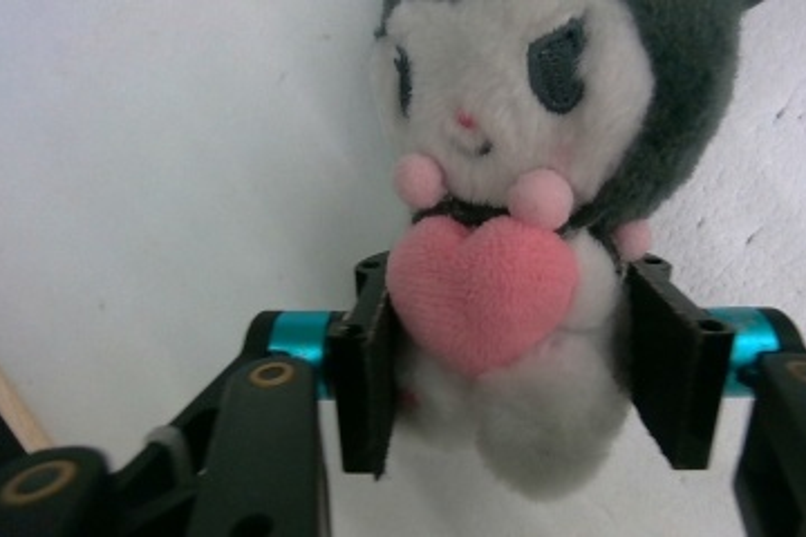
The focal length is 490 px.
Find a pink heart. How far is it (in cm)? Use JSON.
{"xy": [482, 285], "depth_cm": 7.3}
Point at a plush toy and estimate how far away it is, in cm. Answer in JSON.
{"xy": [554, 99], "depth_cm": 7.3}
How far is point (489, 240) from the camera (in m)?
0.07
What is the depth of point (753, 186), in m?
0.12
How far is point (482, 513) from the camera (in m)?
0.12
